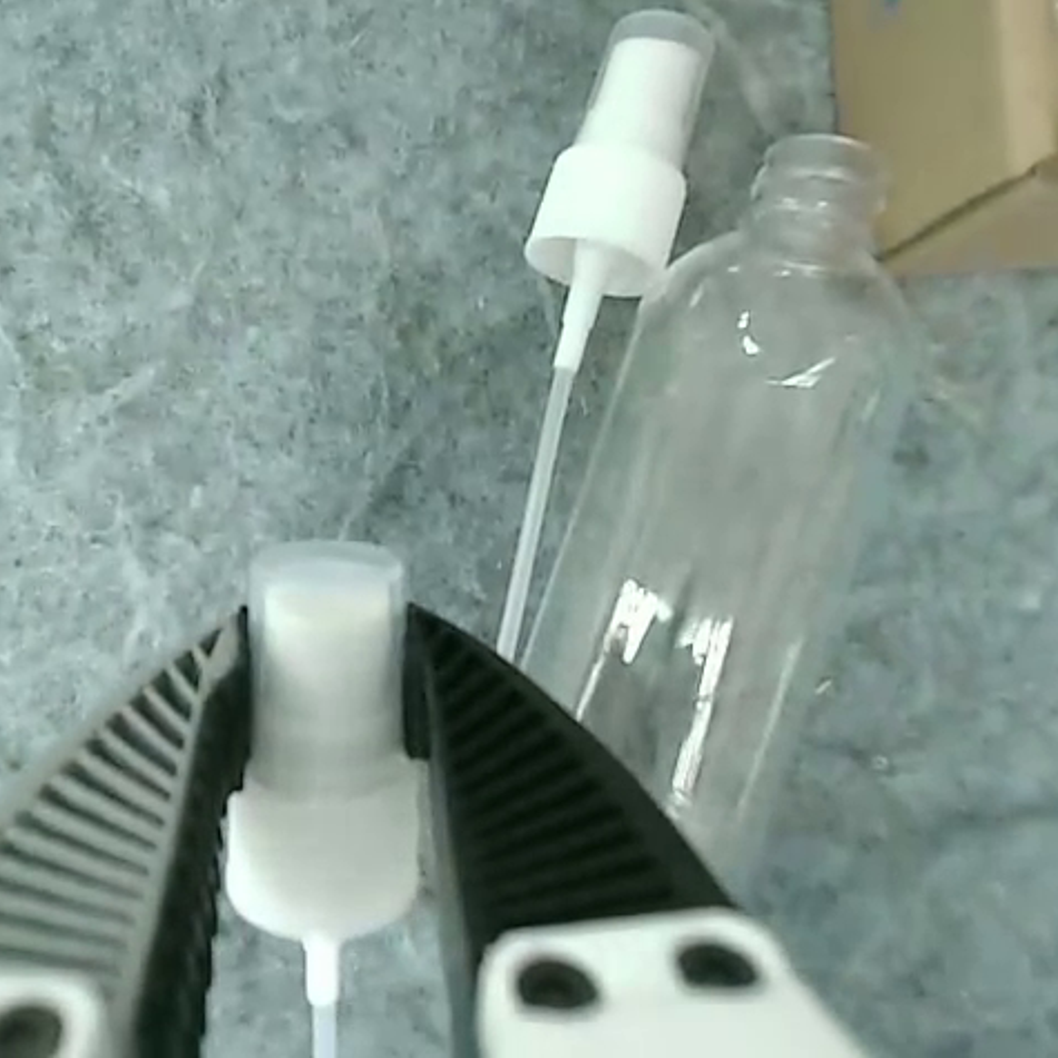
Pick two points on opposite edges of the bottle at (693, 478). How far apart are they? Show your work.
True size: about 4.9 cm
Opposite edges: (596, 446), (860, 534)
Apparent size = sqrt((860 - 596)^2 + (534 - 446)^2) = 278 px
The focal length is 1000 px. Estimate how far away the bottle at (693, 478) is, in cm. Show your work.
Depth = focal length * true size / apparent size = 1000 * 4.9 / 278 = 17.6 cm
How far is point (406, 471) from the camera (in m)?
0.185
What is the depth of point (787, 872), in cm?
17.6
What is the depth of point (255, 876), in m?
0.129
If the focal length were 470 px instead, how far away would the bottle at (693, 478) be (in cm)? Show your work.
Depth = focal length * true size / apparent size = 470 * 4.9 / 278 = 8.3 cm
